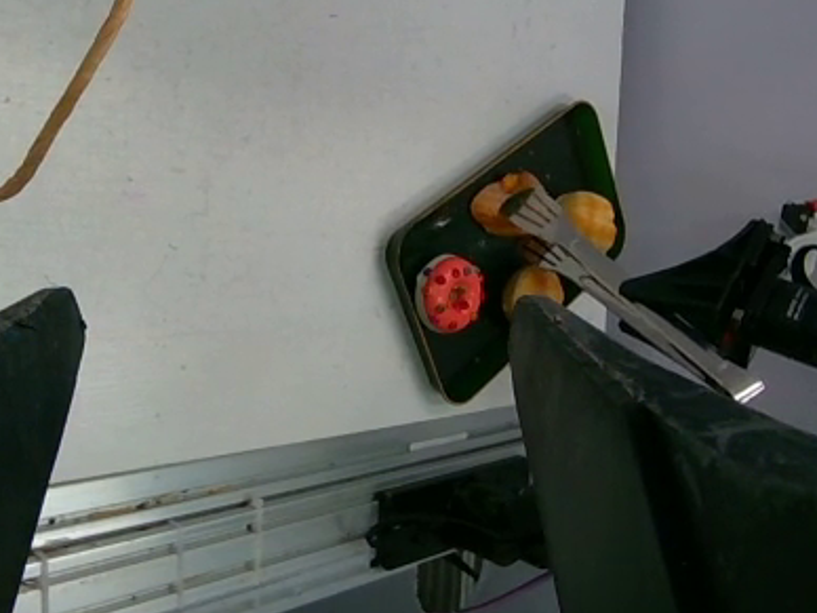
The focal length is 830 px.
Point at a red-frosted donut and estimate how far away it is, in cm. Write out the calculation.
Position in the image: (451, 289)
Edge pixels: (449, 255), (449, 331)
Apparent size = 331 − 255 = 76 px
True size ≈ 6.6 cm
Depth = focal length × true size ÷ apparent size = 830 × 6.6 ÷ 76 = 72.1 cm
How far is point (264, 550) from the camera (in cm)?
65.1
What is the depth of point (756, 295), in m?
0.614
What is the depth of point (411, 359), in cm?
73.7
